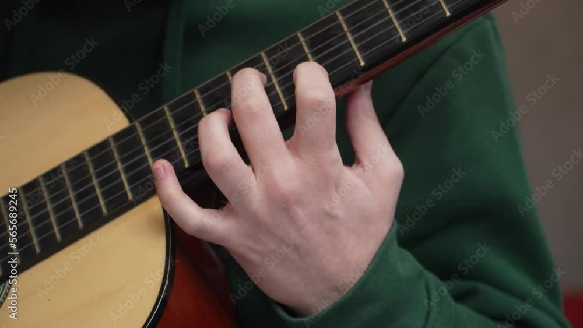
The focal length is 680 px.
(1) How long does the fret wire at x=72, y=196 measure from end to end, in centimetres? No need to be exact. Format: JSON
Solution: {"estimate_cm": 5}
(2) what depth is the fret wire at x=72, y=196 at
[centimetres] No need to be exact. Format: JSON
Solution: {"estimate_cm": 54}
